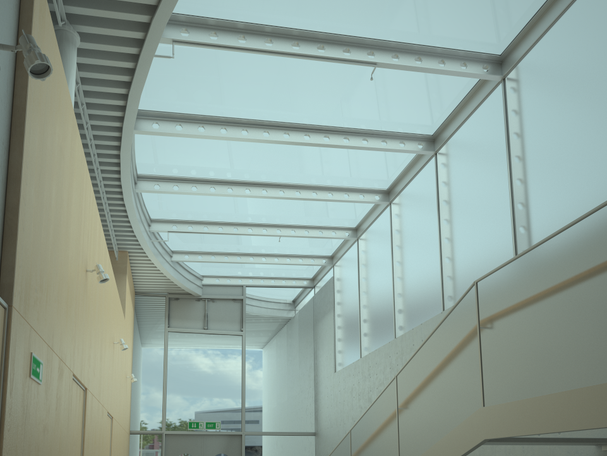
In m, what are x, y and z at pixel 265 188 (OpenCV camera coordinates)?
(-0.66, -0.64, 9.94)

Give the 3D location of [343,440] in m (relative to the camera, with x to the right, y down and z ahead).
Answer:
(0.54, 2.76, 6.77)

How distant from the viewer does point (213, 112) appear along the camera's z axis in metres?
8.01

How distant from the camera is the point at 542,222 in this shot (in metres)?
6.17

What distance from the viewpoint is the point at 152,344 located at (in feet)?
43.5

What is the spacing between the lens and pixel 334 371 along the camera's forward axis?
40.6 feet

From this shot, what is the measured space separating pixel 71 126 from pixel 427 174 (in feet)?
19.3

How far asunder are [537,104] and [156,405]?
1024 centimetres

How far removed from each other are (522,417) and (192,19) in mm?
5240

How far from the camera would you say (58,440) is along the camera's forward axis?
150 inches

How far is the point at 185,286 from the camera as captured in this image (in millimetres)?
13216

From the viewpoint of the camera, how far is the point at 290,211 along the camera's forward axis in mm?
11048

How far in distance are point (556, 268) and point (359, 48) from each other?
14.1 ft

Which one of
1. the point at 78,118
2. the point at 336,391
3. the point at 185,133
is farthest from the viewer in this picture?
the point at 336,391

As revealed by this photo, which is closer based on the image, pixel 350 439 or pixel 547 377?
pixel 547 377

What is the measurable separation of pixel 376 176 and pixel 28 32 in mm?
7108

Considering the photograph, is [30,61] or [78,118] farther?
[78,118]

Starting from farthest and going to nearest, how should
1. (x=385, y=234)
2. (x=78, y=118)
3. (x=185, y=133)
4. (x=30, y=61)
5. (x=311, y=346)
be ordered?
1. (x=311, y=346)
2. (x=385, y=234)
3. (x=185, y=133)
4. (x=78, y=118)
5. (x=30, y=61)

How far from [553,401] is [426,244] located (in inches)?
223

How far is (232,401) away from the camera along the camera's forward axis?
43.1ft

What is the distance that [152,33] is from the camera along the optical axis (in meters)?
5.86

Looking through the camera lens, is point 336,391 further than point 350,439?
Yes

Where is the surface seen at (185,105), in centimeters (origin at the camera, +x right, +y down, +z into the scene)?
(-155, -153, 781)
